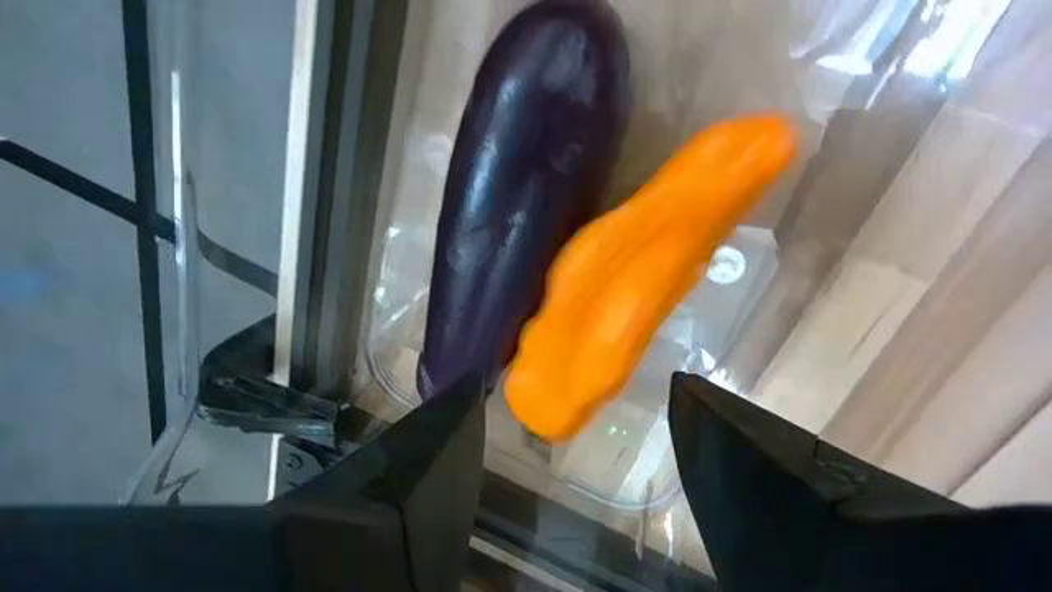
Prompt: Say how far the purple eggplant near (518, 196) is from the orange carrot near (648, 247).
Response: 3.7cm

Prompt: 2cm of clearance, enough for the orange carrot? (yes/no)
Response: no

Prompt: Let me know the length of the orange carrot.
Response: 10.6cm

